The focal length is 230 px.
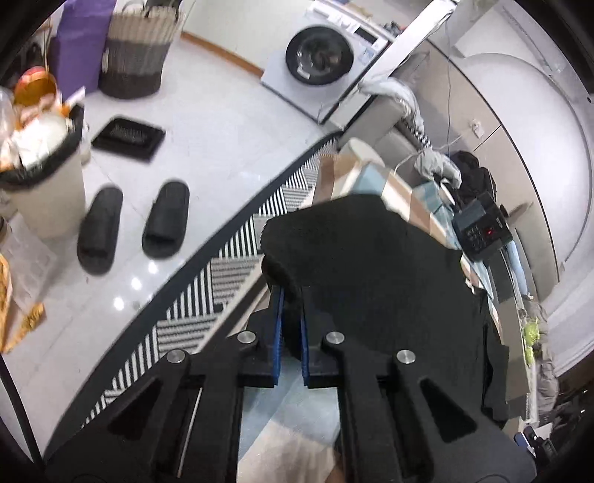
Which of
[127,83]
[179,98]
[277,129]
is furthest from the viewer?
[277,129]

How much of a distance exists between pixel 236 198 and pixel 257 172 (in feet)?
0.759

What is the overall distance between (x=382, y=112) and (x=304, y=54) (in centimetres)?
72.3

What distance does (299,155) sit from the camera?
1.362 metres

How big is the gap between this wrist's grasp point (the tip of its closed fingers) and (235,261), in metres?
0.668

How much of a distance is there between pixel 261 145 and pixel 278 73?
86.6 centimetres

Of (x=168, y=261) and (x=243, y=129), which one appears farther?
(x=243, y=129)

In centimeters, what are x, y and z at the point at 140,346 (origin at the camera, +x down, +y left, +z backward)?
(28.3, 38.9, -47.2)

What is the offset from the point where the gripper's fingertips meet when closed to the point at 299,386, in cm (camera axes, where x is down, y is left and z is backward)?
(6.9, -0.7, -1.1)

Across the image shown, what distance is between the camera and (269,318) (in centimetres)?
9.3

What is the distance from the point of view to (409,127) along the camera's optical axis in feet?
4.480

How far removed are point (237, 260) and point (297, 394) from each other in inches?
26.29

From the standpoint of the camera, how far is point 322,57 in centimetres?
128.7

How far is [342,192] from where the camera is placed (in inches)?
12.53

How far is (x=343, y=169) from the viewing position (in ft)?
1.277

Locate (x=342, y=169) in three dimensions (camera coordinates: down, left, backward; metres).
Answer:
(-0.121, -0.094, -0.388)

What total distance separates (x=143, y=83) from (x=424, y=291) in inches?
55.50

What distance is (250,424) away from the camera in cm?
11.0

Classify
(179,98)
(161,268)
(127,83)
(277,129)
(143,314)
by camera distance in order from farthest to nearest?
1. (277,129)
2. (179,98)
3. (127,83)
4. (161,268)
5. (143,314)

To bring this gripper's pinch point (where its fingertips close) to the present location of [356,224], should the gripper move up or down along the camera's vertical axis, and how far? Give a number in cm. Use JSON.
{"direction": "up", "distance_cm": 5.1}

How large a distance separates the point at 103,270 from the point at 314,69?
1734 millimetres

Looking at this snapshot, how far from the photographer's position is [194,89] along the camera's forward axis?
122.9 centimetres

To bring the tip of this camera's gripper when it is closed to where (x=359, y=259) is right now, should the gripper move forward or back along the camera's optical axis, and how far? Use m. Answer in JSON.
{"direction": "forward", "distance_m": 0.090}

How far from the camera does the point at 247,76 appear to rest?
1718 mm

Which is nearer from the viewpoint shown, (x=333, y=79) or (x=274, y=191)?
(x=274, y=191)

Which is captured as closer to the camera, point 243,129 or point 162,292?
point 162,292

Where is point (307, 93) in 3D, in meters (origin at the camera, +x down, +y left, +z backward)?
(-1.146, -0.150, -1.576)
